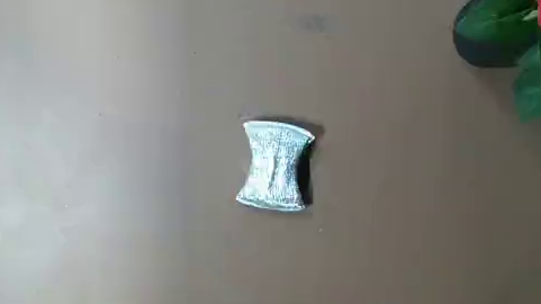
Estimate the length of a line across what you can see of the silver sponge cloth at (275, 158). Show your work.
Physical size ≈ 12.3 cm
Edge pixels: (270, 210), (280, 121)
Size in pixels = √((280 - 270)² + (210 - 121)²) = 90 px
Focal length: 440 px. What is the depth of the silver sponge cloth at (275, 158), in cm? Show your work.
Depth = focal length × physical size / size in pixels = 440 × 12.3 / 90 = 60.1 cm
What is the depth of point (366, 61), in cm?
57.9
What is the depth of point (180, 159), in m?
0.608
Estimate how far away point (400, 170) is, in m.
0.602
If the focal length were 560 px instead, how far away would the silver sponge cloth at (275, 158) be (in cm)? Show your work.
Depth = focal length × physical size / size in pixels = 560 × 12.3 / 90 = 76.5 cm
